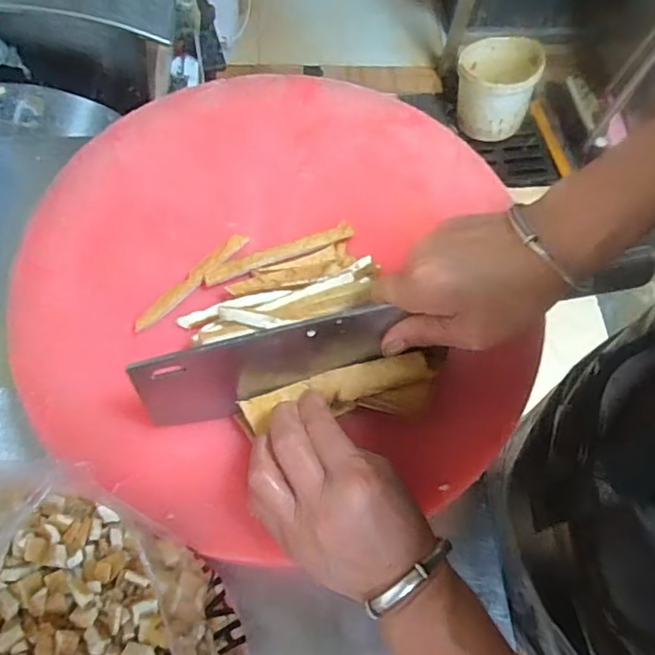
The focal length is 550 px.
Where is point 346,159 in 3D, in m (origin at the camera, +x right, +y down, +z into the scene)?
(0.016, -0.144, 0.482)

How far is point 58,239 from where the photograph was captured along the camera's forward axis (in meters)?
0.424

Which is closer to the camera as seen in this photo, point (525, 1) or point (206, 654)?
point (206, 654)

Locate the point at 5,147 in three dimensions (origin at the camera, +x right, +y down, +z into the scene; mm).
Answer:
(-329, -184, 563)

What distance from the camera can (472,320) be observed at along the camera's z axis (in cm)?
31.2

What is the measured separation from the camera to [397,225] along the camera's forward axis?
1.509 feet

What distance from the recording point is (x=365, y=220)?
0.460 metres

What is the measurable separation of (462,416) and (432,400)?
0.075ft

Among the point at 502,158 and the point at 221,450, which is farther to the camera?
the point at 502,158

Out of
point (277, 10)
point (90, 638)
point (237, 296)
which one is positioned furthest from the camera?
point (277, 10)

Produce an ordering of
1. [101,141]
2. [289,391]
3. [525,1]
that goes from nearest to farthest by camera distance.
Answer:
1. [289,391]
2. [101,141]
3. [525,1]

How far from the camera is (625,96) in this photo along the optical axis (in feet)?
4.949

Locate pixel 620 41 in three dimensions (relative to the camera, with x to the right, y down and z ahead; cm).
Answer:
(90.6, -88.2, 176.3)

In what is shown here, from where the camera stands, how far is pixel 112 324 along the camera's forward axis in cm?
40.3

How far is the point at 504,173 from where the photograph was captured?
1.688 meters

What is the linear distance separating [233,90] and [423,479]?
1.201 feet

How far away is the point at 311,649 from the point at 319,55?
2.089 meters

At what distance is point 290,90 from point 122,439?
334 mm

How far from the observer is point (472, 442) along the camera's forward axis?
1.212 feet

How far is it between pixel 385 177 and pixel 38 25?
0.492 meters

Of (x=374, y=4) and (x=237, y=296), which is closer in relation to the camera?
(x=237, y=296)

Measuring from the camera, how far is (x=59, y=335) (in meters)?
0.393

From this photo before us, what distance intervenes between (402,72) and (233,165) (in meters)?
1.492
